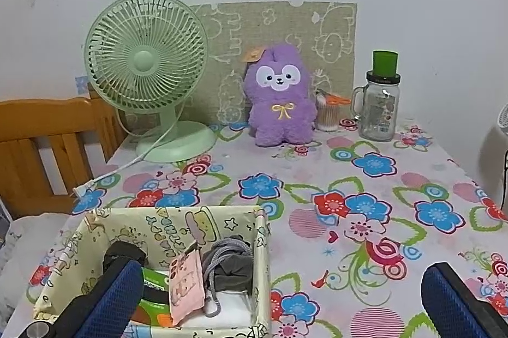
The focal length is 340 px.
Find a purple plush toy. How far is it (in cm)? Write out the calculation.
Position in the image: (279, 97)
Edges: (249, 99), (309, 91)
Size in pixels = sqrt((309 - 249)^2 + (99 - 91)^2) = 61 px
Physical size: about 12.5 cm
Distance from the camera = focal length * physical size / size in pixels = 340 * 12.5 / 61 = 69.7 cm
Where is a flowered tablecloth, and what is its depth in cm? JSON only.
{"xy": [331, 218], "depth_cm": 46.8}
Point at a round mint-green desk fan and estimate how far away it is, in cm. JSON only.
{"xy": [144, 65], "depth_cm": 49.1}
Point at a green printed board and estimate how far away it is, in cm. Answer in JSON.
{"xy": [331, 34], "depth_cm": 72.0}
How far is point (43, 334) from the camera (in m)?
0.062
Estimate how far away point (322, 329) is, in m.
0.309
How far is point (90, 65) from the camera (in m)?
0.488
